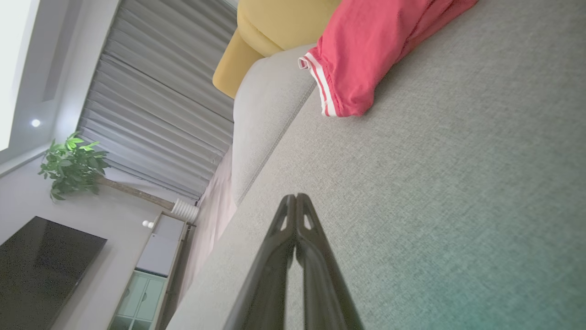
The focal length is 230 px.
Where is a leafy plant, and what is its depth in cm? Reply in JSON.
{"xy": [70, 165], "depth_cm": 261.4}
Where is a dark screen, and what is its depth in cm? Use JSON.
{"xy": [41, 265], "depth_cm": 189.0}
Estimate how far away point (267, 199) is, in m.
0.320
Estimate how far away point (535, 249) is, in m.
0.093
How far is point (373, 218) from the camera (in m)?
0.161
